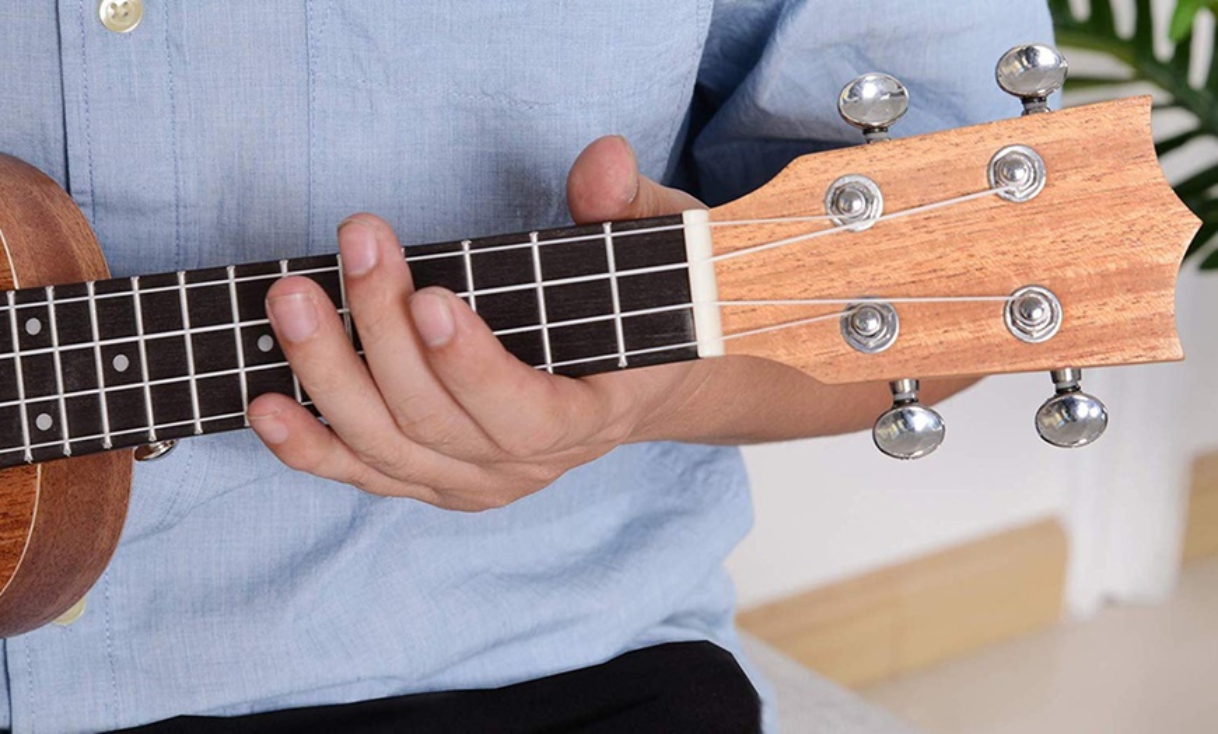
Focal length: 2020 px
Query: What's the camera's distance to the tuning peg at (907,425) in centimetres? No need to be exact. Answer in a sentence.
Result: From where the picture was taken, the tuning peg at (907,425) is about 48 centimeters away.
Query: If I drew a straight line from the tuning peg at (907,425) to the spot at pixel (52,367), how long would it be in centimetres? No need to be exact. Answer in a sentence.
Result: The segment joining the tuning peg at (907,425) and the spot at pixel (52,367) has a length of 22 centimeters.
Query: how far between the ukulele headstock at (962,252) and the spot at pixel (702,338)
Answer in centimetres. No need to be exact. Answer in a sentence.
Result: The straight-line distance between the ukulele headstock at (962,252) and the spot at pixel (702,338) is 7 centimeters.
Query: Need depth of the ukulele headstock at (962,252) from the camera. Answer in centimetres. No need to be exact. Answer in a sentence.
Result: Measured from the camera, the ukulele headstock at (962,252) is 48 centimeters away.
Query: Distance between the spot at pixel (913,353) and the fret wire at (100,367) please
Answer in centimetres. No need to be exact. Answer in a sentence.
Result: The distance separating the spot at pixel (913,353) and the fret wire at (100,367) is roughly 20 centimeters.
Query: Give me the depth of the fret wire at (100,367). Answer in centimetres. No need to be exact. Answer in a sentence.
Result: In camera coordinates, the fret wire at (100,367) has a depth of 51 centimeters.
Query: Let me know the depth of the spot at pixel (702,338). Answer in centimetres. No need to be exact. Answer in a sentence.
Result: The camera is separated from the spot at pixel (702,338) by 49 centimeters.
